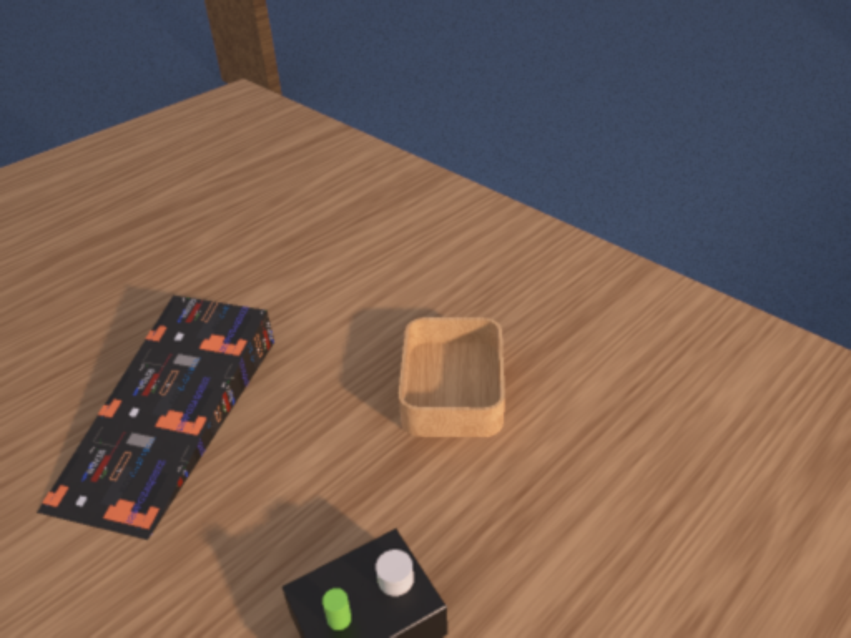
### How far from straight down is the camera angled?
50°.

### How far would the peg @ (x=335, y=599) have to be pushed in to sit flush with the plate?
19 millimeters.

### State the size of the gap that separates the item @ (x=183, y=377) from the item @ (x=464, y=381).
111 millimeters.

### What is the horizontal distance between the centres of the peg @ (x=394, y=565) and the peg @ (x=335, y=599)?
36 millimeters.

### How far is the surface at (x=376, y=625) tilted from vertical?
90°.

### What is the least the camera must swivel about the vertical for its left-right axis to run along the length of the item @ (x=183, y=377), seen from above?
74°.

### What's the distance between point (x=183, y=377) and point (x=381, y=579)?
238 millimeters.

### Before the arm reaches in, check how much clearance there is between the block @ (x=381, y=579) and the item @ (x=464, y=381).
95 millimeters.

